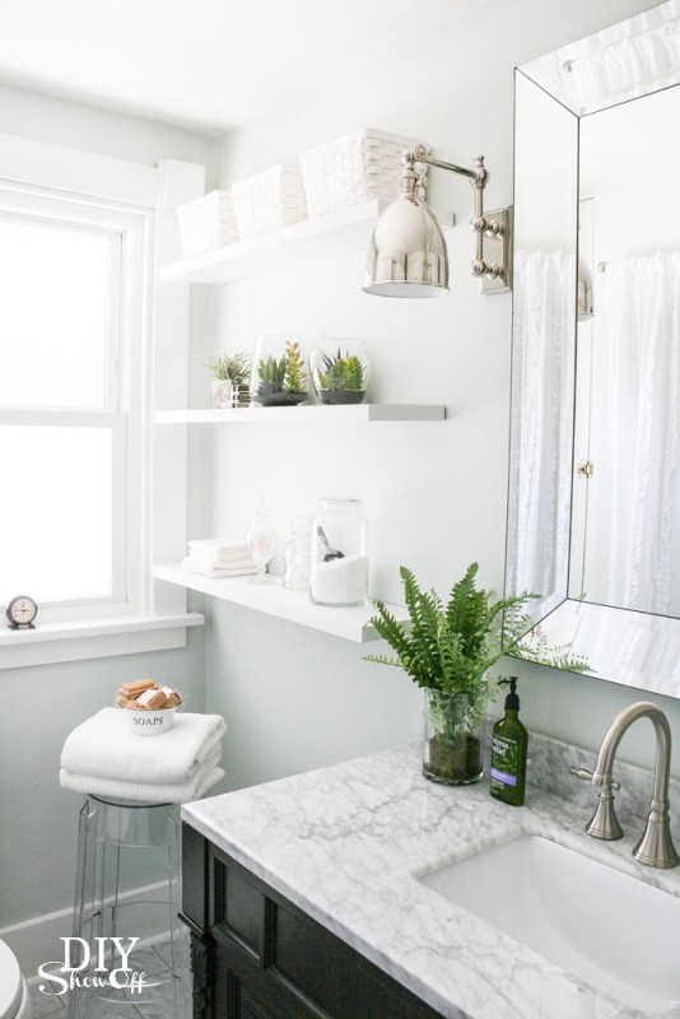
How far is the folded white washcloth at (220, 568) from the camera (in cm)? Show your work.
Edge pixels: (181, 566), (256, 568)
Real span ≈ 20.7 cm
Apparent span = √((256 - 181)² + (568 - 566)²) = 75 px
Focal length ≈ 880 px
Distance from the camera = focal length × real span / apparent span = 880 × 20.7 / 75 = 242.9 cm
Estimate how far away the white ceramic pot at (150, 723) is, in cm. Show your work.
Edge pixels: (125, 719), (175, 716)
Real span ≈ 12.6 cm
Apparent span = √((175 - 125)² + (719 - 716)²) = 50 px
Distance from the camera = focal length × real span / apparent span = 880 × 12.6 / 50 = 221.8 cm
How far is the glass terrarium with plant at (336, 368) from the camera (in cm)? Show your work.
Edge pixels: (340, 339), (340, 404)
Real span ≈ 15.0 cm
Apparent span = 404 - 339 = 65 px
Distance from the camera = focal length × real span / apparent span = 880 × 15.0 / 65 = 203.1 cm
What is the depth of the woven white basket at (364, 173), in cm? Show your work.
Edge pixels: (299, 168), (417, 144)
Real span ≈ 25.5 cm
Apparent span = √((417 - 299)² + (168 - 144)²) = 120 px
Distance from the camera = focal length × real span / apparent span = 880 × 25.5 / 120 = 187.0 cm
